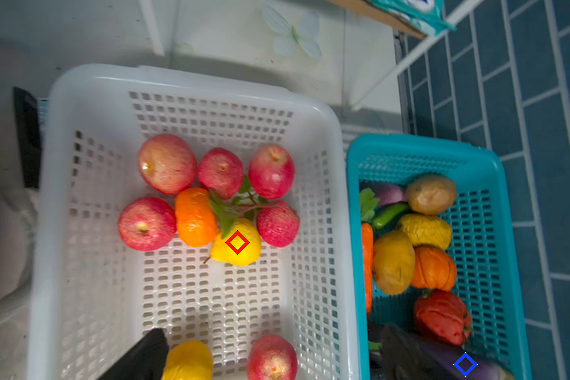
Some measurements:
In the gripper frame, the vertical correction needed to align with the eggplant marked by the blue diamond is 21 centimeters down.
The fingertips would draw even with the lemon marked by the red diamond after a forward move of 15 centimeters.
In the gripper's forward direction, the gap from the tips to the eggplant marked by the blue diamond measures 11 centimeters.
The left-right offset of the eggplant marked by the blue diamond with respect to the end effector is 25 centimeters right.
